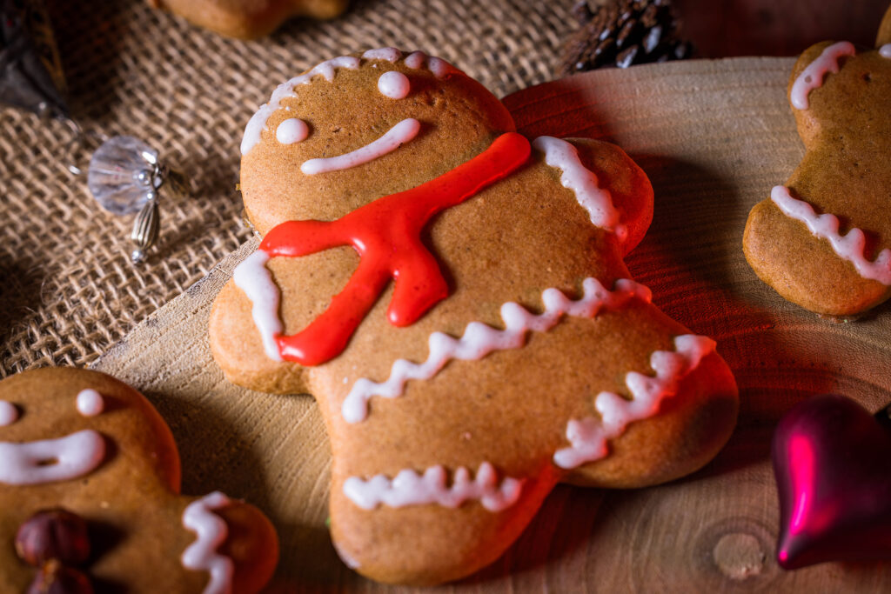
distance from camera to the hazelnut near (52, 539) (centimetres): 19.6
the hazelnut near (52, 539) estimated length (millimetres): 14
